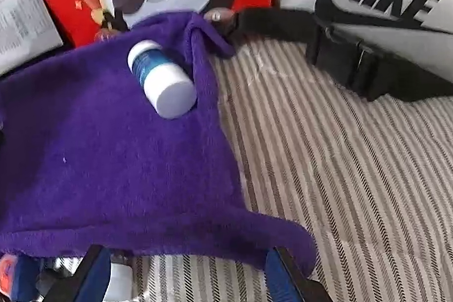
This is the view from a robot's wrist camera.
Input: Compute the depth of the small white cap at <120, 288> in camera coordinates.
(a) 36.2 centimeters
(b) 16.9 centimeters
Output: (b)
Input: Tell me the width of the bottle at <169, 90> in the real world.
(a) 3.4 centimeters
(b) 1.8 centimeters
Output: (a)
